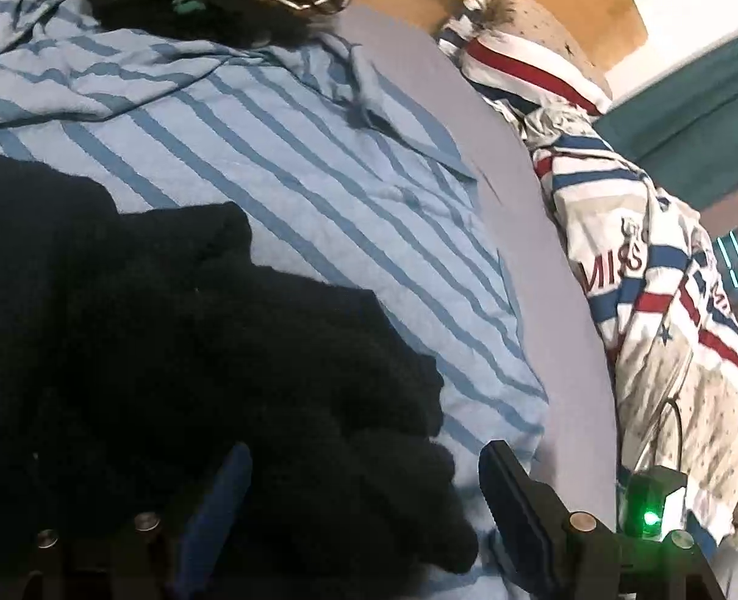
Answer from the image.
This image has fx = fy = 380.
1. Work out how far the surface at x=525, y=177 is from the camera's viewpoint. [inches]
About 21.3 in.
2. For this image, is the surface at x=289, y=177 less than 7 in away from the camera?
No.
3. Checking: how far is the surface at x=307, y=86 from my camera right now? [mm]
The camera is 319 mm from the surface at x=307, y=86.
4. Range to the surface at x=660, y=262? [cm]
Roughly 45.3 cm.
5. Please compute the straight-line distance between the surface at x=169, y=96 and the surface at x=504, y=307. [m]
The distance is about 0.359 m.
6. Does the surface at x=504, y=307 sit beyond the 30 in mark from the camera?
No.
